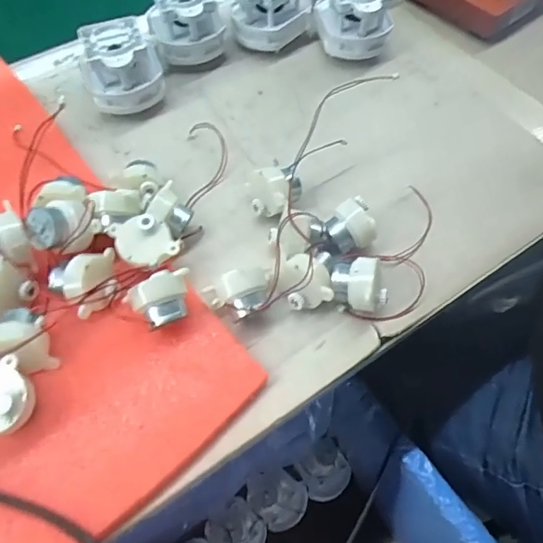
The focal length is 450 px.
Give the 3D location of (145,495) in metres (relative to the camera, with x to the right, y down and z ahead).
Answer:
(-0.061, 0.109, 0.219)

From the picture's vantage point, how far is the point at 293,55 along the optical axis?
0.392 metres

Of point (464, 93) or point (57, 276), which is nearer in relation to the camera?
point (57, 276)

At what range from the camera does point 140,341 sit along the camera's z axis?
25.4cm

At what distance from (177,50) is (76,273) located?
21.2cm

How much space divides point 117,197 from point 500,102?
0.311 metres

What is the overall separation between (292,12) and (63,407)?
0.353 m

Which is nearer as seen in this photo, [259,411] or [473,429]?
[259,411]

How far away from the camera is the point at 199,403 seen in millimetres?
242

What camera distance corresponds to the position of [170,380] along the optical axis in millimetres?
246

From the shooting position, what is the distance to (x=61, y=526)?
0.209 m

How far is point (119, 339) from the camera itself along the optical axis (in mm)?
255

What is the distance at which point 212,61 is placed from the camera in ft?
1.238

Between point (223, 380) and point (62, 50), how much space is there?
1.086ft

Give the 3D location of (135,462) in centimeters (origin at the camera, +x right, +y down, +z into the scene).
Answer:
(-6.8, 9.5, 22.5)

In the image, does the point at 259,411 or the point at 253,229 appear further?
the point at 253,229

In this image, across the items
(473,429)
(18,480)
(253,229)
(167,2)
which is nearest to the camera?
(18,480)

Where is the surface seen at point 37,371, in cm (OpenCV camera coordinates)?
(-12.8, 5.5, 24.7)

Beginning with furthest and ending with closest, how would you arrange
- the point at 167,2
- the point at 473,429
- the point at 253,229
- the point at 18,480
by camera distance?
1. the point at 473,429
2. the point at 167,2
3. the point at 253,229
4. the point at 18,480

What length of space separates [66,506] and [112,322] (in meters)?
0.093

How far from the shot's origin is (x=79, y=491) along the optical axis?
21.6 cm

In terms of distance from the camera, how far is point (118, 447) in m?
0.228

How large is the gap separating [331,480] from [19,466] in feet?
1.269
